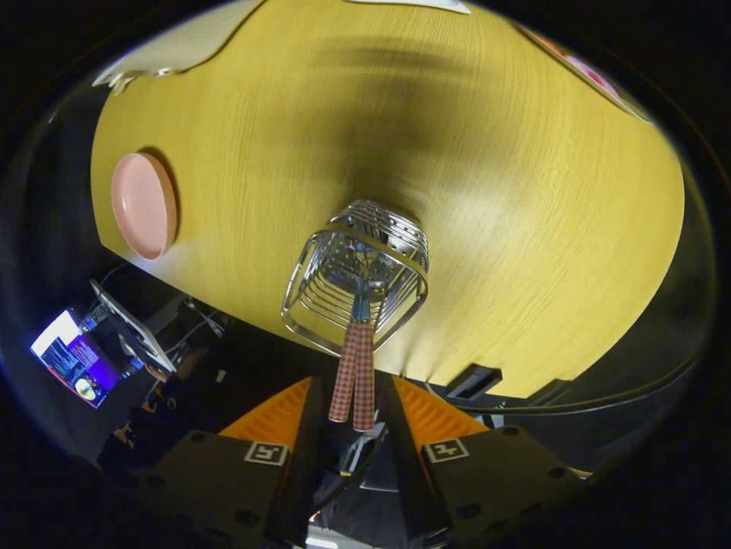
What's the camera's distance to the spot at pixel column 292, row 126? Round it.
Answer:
about 18 cm
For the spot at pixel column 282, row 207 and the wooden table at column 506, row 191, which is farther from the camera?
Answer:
the spot at pixel column 282, row 207
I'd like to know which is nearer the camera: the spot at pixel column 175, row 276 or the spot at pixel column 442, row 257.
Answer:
the spot at pixel column 442, row 257
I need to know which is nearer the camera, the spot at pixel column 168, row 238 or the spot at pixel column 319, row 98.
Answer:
the spot at pixel column 319, row 98
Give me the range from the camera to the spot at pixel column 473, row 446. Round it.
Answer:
about 6 cm
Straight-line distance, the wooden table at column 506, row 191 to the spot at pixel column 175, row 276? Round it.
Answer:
about 51 cm
